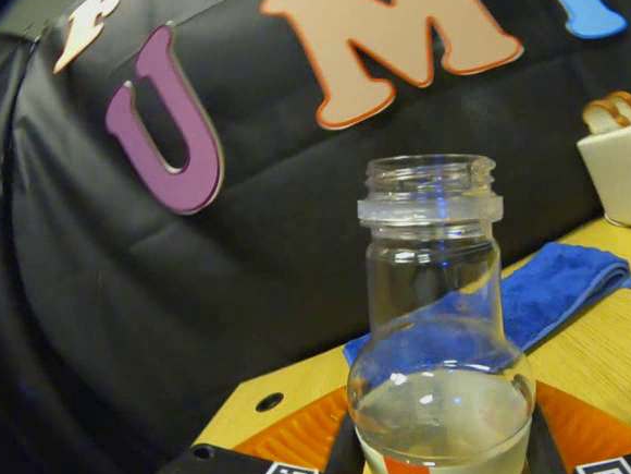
[request] Is point <433, 171> further away from the camera than point <618, 330>? Return a boolean.
[reply] False
[request] From the camera, how far is point <449, 165>?
[reply] Looks like 0.084 m.
[request] Find the real distance, not the image one, between point <618, 330> and point <606, 340>.
[reply] ~0.016 m
[request] What's the camera-distance offset of point <606, 340> beyond point <375, 365>?
[reply] By about 0.092 m.
[request] From the camera's point of view, which is nearer: point <258, 317> or point <404, 214>?
[reply] Point <404, 214> is closer.
[request] What is the distance between point <258, 317> and point <449, 165>, measured point to point?
[reply] Roughly 0.533 m in a straight line.
